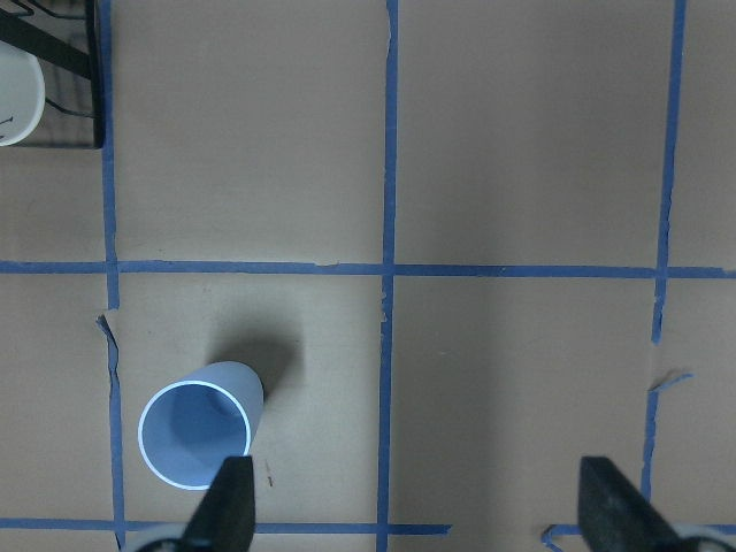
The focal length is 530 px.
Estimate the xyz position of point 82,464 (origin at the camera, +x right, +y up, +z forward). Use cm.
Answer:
(-26.4, -17.0, 48.6)

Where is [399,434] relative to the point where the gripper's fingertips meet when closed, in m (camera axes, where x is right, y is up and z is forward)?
(0.014, -0.084, 0.324)

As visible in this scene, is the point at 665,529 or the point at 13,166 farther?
the point at 13,166

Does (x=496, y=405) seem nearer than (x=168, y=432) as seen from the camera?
No

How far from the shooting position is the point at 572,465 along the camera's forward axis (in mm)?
488

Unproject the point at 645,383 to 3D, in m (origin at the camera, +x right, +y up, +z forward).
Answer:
(0.248, -0.095, 0.481)

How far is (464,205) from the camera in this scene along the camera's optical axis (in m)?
0.465

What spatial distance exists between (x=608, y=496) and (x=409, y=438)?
371 mm

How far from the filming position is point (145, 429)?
0.382m

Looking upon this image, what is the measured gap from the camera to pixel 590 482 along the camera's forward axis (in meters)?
0.137

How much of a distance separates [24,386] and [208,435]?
181mm

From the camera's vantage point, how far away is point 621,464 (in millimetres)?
488

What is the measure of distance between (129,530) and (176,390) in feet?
0.570

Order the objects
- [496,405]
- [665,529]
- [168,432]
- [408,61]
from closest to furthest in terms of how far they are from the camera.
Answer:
[665,529] → [168,432] → [408,61] → [496,405]

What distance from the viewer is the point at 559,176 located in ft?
1.518

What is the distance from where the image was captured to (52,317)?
473mm

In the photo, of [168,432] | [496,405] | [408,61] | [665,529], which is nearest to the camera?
[665,529]

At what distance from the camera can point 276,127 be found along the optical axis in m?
0.458

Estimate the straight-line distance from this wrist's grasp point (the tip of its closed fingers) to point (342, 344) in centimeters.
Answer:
31.9

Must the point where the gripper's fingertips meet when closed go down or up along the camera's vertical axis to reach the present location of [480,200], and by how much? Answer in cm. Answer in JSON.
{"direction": "up", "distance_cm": 12.5}

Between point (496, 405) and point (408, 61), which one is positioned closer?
point (408, 61)

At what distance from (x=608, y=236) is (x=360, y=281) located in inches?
8.72

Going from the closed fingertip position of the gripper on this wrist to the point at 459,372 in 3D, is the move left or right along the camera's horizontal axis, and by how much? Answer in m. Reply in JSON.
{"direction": "right", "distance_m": 0.067}

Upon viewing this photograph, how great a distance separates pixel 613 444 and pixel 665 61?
340 mm

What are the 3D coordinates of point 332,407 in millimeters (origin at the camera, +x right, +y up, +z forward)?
(-34, -117, 482)

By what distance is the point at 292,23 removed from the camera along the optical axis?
450mm

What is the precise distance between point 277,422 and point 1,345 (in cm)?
25.6
